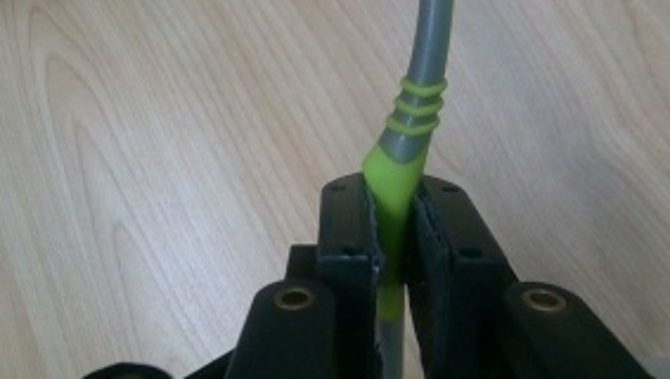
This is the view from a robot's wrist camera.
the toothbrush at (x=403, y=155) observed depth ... 9.3cm
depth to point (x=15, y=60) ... 23.6cm
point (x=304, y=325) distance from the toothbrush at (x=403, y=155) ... 3.9cm
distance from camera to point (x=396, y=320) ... 10.0cm
